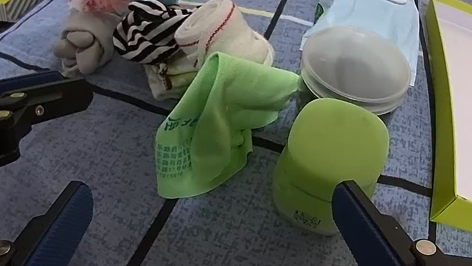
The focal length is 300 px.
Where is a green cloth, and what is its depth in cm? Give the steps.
Position in the image: (204, 140)
Edge pixels: (166, 197), (258, 64)
Apparent size = √((258 - 166)² + (197 - 64)²) = 162 px
True size ≈ 9.3 cm
Distance from the camera = focal length · true size / apparent size = 300 · 9.3 / 162 = 17.2 cm
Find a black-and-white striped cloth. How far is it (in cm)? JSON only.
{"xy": [144, 33], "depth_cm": 21.6}
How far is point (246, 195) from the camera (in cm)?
17.3
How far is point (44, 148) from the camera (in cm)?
21.0
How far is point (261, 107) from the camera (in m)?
0.176
